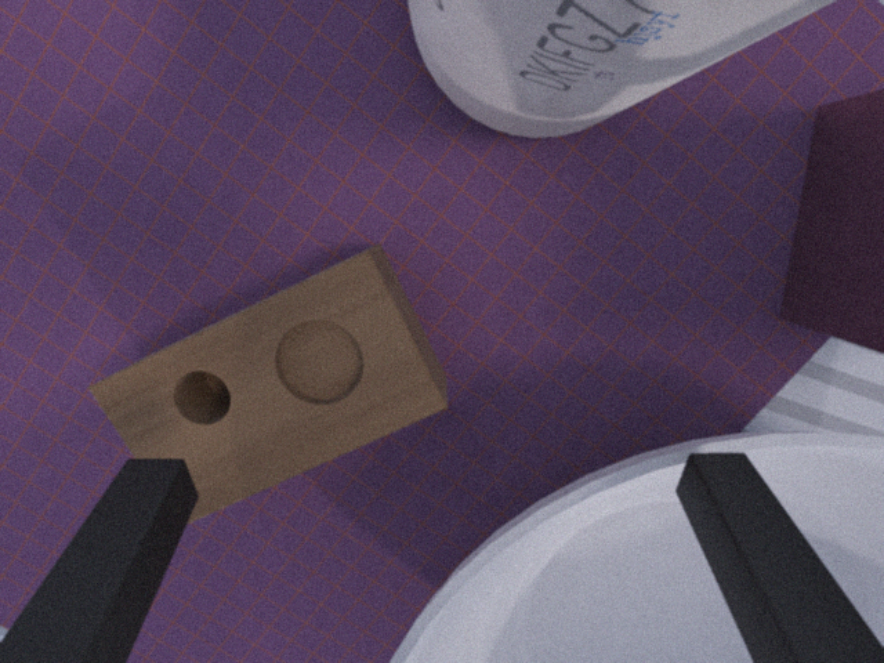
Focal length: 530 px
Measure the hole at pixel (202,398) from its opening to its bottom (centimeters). Approx. 1.9 cm.
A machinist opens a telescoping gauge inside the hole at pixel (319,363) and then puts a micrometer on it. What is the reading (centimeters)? Approx. 2.2 cm.
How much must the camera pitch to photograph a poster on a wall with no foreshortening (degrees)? Approx. 77 degrees.
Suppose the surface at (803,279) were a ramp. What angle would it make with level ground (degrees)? Approx. 90 degrees.
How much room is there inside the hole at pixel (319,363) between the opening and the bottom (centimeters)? Approx. 0.4 cm.
